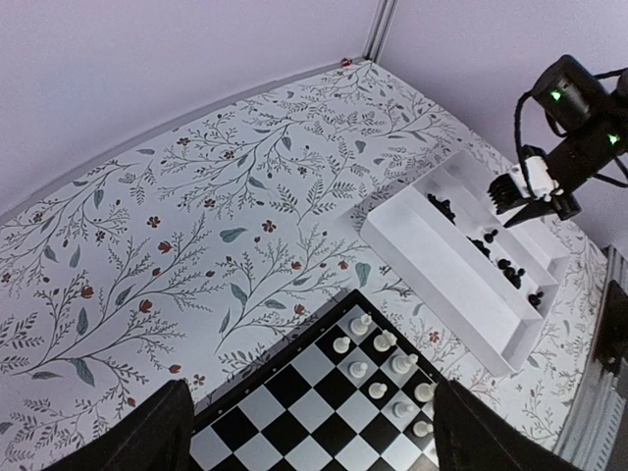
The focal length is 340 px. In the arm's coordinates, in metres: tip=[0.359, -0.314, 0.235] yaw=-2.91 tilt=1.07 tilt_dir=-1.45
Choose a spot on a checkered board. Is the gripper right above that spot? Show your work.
Checkered board: at (301, 416)
Where the gripper would land: (266, 423)
Offset right in the image: about 0.032 m
Offset up in the image: about 0.008 m
Image right, in the arm's axes = (cos(yaw), sin(yaw)) = (cos(-2.91), sin(-2.91)) = (-0.973, -0.230)
Image up, in the arm's axes = (-sin(yaw), cos(yaw)) = (0.230, -0.973)
Move = offset right * image right + offset up * image up = 0.032 * (-0.973, -0.230) + 0.008 * (0.230, -0.973) = (-0.029, -0.015) m
Goal = tip + move = (0.359, -0.314) + (-0.029, -0.015) = (0.330, -0.329) m
Length of the move = sqrt((-0.029)^2 + (-0.015)^2) = 0.033 m
Lined up (within 0.02 m)? 0.033 >= 0.02, so no
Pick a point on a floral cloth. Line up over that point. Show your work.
Floral cloth: at (169, 265)
Where the gripper would land: (266, 423)
Offset right in the image: about -0.117 m
Offset up in the image: about 0.159 m
Image right, in the arm's axes = (cos(yaw), sin(yaw)) = (cos(-2.91), sin(-2.91)) = (-0.973, -0.230)
Image up, in the arm's axes = (-sin(yaw), cos(yaw)) = (0.230, -0.973)
Move = offset right * image right + offset up * image up = -0.117 * (-0.973, -0.230) + 0.159 * (0.230, -0.973) = (0.150, -0.128) m
Goal = tip + move = (0.359, -0.314) + (0.150, -0.128) = (0.509, -0.442) m
Length of the move = sqrt(0.150^2 + (-0.128)^2) = 0.197 m
Lined up to begin with (within 0.02 m)? 0.197 >= 0.02, so no
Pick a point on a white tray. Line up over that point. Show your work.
White tray: at (428, 250)
Where the gripper would land: (266, 423)
Offset right in the image: about 0.201 m
Offset up in the image: about 0.211 m
Image right, in the arm's axes = (cos(yaw), sin(yaw)) = (cos(-2.91), sin(-2.91)) = (-0.973, -0.230)
Image up, in the arm's axes = (-sin(yaw), cos(yaw)) = (0.230, -0.973)
Move = offset right * image right + offset up * image up = 0.201 * (-0.973, -0.230) + 0.211 * (0.230, -0.973) = (-0.147, -0.252) m
Goal = tip + move = (0.359, -0.314) + (-0.147, -0.252) = (0.212, -0.566) m
Length of the move = sqrt((-0.147)^2 + (-0.252)^2) = 0.292 m
Lined up to begin with (within 0.02 m)? 0.292 >= 0.02, so no
